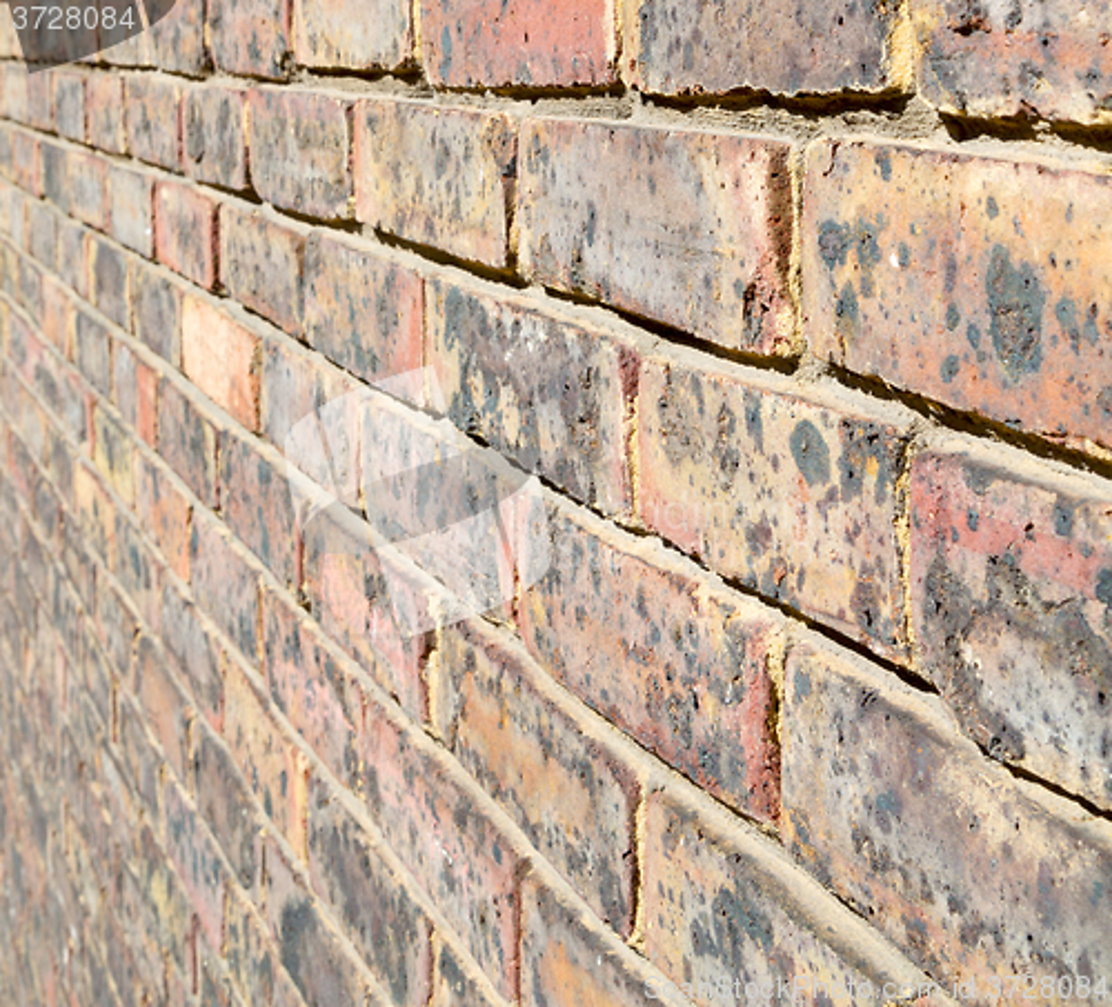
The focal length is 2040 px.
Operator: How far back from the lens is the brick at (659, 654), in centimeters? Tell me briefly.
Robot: The brick at (659, 654) lies at roughly 86.2 centimeters from the camera.
